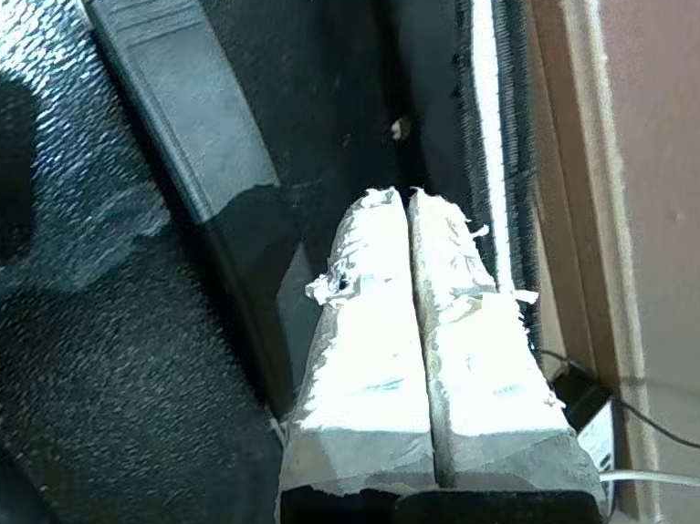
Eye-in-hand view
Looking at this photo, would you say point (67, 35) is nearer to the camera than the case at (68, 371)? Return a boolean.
True
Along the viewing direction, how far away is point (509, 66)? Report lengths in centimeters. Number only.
18.2
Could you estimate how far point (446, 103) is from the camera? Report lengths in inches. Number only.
7.5
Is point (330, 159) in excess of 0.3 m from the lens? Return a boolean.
False
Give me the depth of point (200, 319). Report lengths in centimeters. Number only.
18.2
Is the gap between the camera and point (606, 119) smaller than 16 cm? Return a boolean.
False
